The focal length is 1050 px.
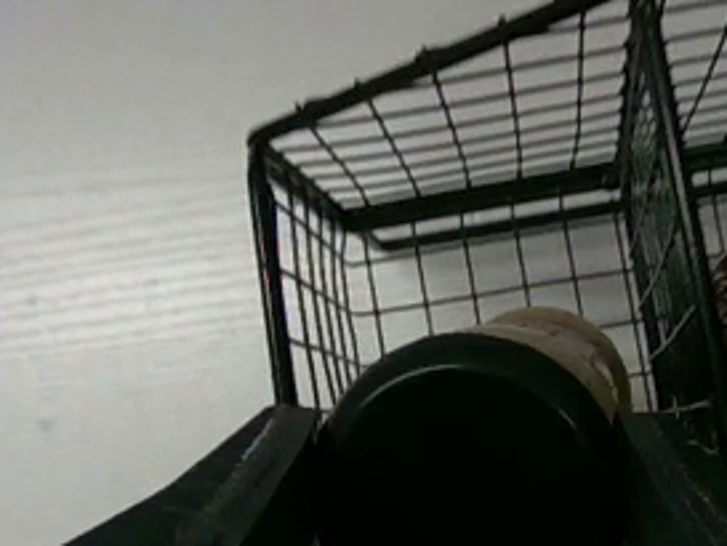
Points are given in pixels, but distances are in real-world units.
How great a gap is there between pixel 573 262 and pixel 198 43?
13.5 centimetres

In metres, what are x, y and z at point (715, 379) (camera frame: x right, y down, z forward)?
(0.049, 0.015, 0.141)

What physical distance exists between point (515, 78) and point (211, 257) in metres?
0.10

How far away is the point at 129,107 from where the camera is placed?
1.101 feet

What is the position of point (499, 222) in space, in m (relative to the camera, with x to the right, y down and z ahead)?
(0.040, -0.015, 0.302)

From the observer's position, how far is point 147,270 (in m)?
0.33

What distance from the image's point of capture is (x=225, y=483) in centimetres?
11.2

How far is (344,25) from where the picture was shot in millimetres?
325

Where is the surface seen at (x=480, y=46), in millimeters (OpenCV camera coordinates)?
(19, -36, 168)

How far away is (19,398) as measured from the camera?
0.33 m

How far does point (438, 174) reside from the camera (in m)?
0.30

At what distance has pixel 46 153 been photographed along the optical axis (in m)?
0.34

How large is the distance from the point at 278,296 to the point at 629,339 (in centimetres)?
13.0

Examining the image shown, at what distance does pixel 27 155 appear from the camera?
34.0cm

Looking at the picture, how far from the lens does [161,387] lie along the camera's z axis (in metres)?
0.32
